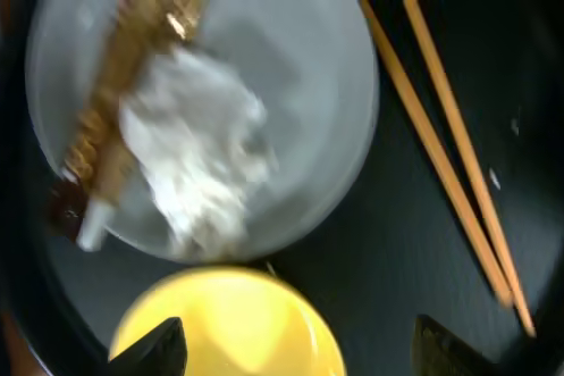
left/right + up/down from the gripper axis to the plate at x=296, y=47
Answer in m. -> It's 0.002 meters left and 0.061 meters up in the gripper's frame.
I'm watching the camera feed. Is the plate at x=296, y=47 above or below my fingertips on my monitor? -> In the photo, the plate at x=296, y=47 is above the fingertips.
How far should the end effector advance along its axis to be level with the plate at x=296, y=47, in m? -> 0.155 meters more.
